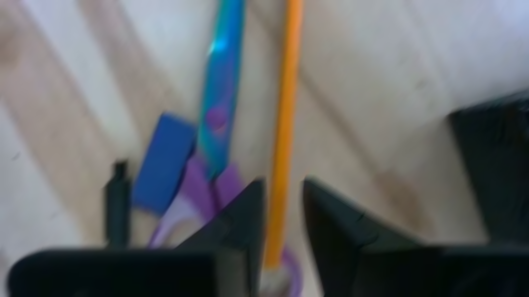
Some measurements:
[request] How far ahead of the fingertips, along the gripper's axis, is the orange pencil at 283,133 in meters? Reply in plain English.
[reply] It's 0.021 m.
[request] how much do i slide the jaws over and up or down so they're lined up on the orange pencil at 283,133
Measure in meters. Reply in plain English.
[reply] 0.002 m left and 0.019 m up should do it.
